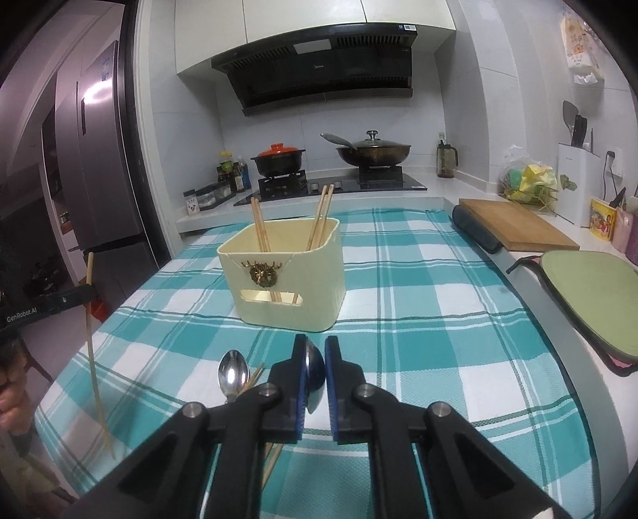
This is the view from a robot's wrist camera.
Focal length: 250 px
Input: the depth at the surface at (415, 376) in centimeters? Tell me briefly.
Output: The surface at (415, 376) lies at roughly 24.3 cm from the camera.
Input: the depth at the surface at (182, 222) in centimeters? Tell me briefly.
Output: The surface at (182, 222) lies at roughly 87.8 cm from the camera.
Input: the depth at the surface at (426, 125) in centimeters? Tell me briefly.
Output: The surface at (426, 125) lies at roughly 100.2 cm from the camera.
